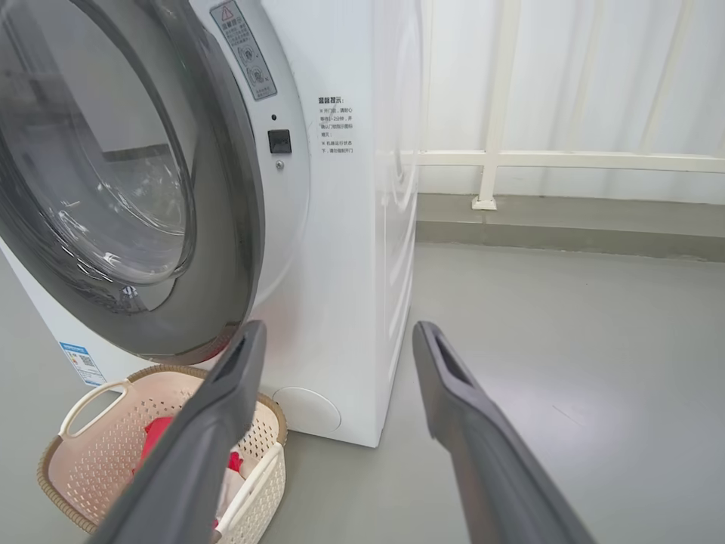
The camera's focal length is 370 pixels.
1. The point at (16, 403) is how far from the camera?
~646 millimeters
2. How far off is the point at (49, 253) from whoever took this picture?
~437 millimeters
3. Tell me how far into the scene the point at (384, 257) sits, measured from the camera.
~415 millimeters
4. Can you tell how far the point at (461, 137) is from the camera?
~1125 millimeters
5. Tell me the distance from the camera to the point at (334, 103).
~306 millimeters
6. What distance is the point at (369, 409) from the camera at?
~491 millimeters
